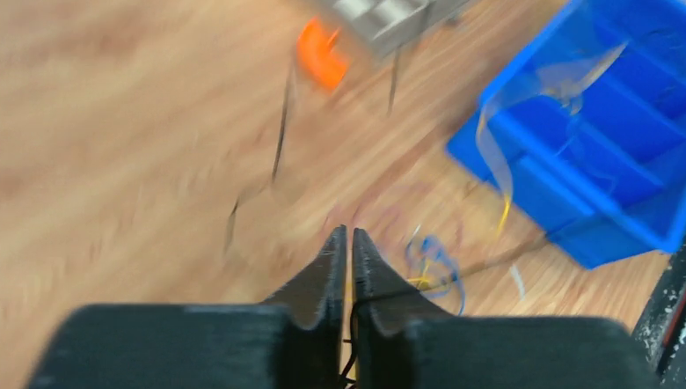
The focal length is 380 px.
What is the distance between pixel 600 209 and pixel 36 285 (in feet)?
1.437

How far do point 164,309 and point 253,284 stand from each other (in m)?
0.287

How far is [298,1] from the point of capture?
1.423 ft

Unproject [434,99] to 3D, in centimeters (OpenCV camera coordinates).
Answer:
(10.2, -10.7, 42.2)

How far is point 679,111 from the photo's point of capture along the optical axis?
438 mm

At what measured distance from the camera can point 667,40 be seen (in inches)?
18.51

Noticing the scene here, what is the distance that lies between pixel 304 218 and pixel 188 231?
0.318ft

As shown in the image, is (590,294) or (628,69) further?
(628,69)

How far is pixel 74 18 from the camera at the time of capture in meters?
0.380

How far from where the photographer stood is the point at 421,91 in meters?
0.423

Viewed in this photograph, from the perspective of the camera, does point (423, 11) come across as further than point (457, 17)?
No

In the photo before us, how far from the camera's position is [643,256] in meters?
0.388

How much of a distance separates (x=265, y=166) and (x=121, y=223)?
12.5 cm

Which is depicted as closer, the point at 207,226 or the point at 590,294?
the point at 207,226

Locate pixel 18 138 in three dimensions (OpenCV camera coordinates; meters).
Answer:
(-0.273, -0.047, 0.323)

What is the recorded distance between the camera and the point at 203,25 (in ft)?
1.330

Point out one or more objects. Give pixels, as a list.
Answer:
- black cable (353,341)

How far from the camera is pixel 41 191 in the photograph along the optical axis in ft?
1.015
